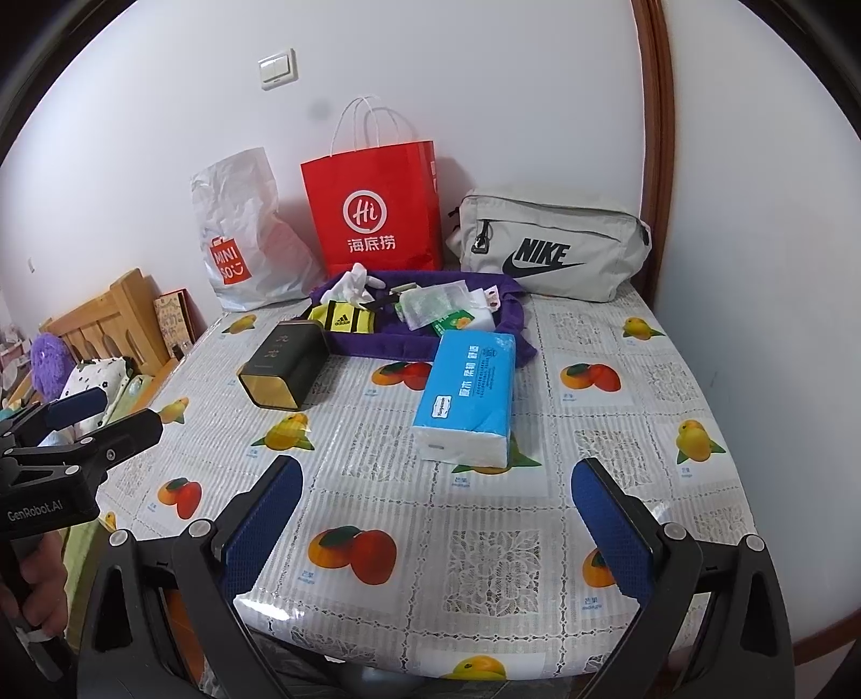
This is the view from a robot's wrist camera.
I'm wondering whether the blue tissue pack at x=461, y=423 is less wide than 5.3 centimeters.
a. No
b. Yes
a. No
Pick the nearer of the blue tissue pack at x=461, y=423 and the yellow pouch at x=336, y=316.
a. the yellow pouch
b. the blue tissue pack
b. the blue tissue pack
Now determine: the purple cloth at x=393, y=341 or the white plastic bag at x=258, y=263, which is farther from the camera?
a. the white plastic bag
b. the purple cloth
a. the white plastic bag
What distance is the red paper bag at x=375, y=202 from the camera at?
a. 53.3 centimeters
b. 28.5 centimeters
a. 53.3 centimeters
